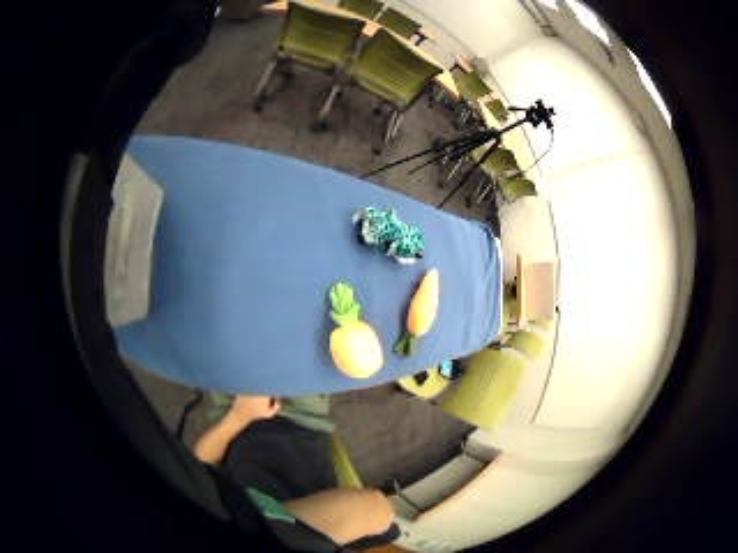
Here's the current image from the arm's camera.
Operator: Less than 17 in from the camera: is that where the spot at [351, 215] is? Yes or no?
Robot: Yes
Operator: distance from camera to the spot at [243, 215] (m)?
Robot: 0.22 m.
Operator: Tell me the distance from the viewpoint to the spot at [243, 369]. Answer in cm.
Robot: About 20 cm.
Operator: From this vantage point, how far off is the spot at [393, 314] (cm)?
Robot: About 37 cm.
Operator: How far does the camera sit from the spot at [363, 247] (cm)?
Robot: It's roughly 34 cm from the lens.
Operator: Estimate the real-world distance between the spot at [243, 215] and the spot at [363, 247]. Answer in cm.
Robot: Approximately 22 cm.
